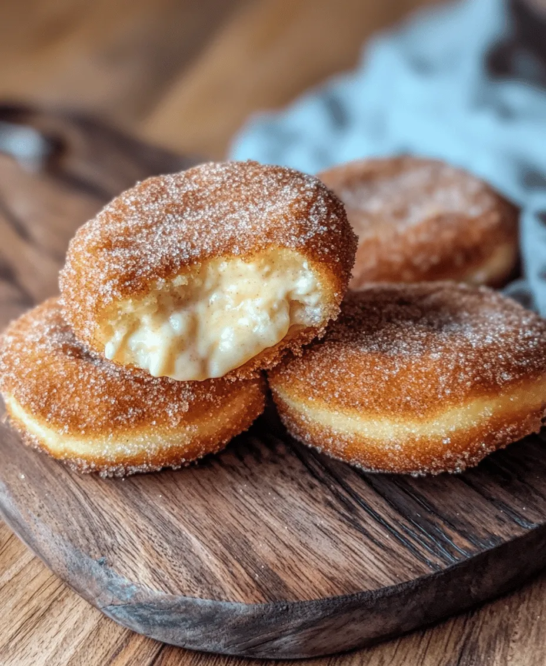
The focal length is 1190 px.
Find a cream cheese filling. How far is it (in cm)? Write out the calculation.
Position in the image: (215, 316)
Edges: (105, 350), (319, 282)
Apparent size = sqrt((319 - 105)^2 + (350 - 282)^2) = 225 px
Real size ≈ 6.3 cm
Depth = focal length * real size / apparent size = 1190 * 6.3 / 225 = 33.3 cm
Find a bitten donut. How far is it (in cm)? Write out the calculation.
Position in the image: (210, 270)
Edges: (64, 303), (353, 237)
Apparent size = sqrt((353 - 64)^2 + (303 - 237)^2) = 296 px
Real size ≈ 8.3 cm
Depth = focal length * real size / apparent size = 1190 * 8.3 / 296 = 33.4 cm
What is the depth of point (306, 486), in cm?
34.7
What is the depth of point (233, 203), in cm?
34.1
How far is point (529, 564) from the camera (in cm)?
33.0
